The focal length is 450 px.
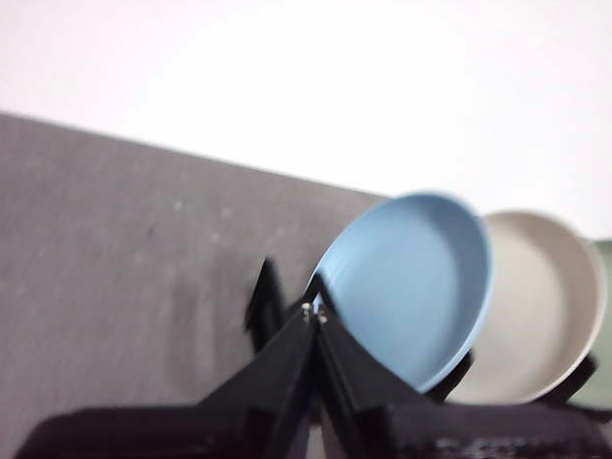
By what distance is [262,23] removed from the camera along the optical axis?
703 mm

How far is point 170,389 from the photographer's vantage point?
35.7 centimetres

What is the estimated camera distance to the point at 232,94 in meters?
0.752

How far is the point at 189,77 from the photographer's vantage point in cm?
72.6

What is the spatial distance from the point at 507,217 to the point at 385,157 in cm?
41.6

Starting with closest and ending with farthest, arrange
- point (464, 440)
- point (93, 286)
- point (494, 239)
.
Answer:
1. point (464, 440)
2. point (93, 286)
3. point (494, 239)

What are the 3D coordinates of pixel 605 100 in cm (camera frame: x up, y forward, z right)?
(25.3, 87.6, 58.7)

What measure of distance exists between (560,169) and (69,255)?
3.045ft

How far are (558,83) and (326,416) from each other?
924 millimetres

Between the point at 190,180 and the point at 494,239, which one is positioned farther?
the point at 190,180

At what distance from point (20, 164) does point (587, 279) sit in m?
0.644

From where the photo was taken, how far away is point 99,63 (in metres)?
0.691

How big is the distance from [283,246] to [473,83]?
1.593ft

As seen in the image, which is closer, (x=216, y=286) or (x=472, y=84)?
(x=216, y=286)

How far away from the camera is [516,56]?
79.7 centimetres

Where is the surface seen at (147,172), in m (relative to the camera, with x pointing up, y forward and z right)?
(0.083, 0.666, -0.232)

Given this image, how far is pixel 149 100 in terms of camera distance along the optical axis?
73.3cm

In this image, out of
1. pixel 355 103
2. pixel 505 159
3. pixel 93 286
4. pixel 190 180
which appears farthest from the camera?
pixel 505 159

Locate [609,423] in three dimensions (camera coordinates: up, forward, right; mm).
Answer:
(-213, 488, 332)

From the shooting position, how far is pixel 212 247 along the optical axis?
550 millimetres

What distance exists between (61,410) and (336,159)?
635 mm

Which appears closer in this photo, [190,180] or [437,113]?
[190,180]

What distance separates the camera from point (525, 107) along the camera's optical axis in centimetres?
85.5
